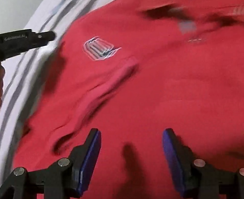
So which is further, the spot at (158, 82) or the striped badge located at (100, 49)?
the striped badge located at (100, 49)

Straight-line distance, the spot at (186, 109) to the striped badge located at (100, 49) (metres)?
around 0.14 m

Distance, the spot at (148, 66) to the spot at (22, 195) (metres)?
around 0.15 m

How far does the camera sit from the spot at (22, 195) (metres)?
around 0.05 m

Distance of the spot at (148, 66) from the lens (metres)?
around 0.15 m

